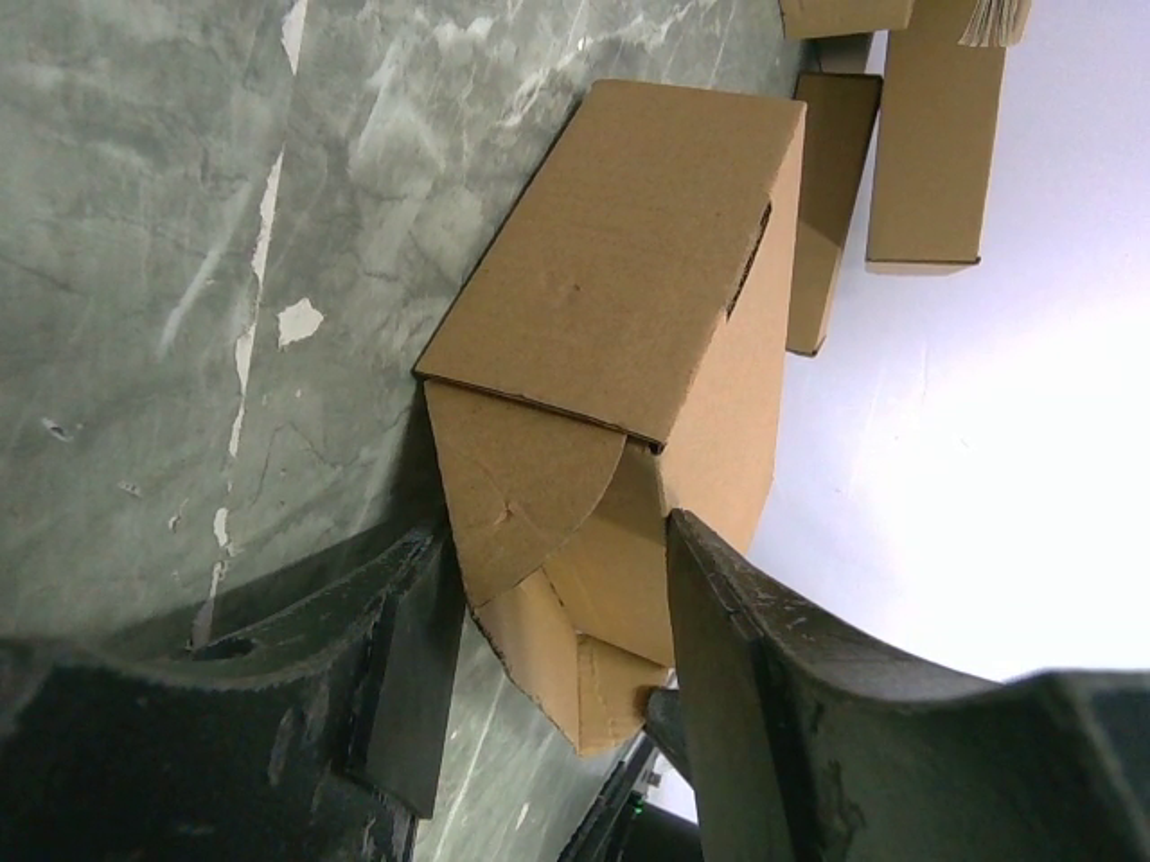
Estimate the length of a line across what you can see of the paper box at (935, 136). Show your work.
True span ~ 5.9 cm
Opposite edges: (880, 130), (992, 143)
Span in the image = sqrt((992 - 880)**2 + (143 - 130)**2) = 113 px
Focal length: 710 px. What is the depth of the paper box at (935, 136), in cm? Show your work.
Depth = focal length * true span / span in the image = 710 * 5.9 / 113 = 37.1 cm
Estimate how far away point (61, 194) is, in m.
0.069
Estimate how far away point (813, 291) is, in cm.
48.4
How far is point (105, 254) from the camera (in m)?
0.075
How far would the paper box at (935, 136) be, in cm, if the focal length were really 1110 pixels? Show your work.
Depth = focal length * true span / span in the image = 1110 * 5.9 / 113 = 58.0 cm
